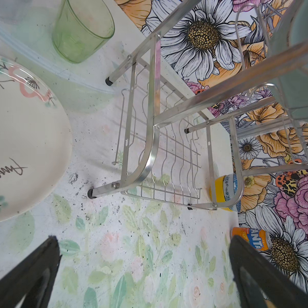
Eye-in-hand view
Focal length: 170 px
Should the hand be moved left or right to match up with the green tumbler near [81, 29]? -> Left, as far as I can tell.
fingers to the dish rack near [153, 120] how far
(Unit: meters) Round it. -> Approximately 0.15 meters.
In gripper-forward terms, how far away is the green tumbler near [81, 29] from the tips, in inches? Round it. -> Around 9 inches forward.
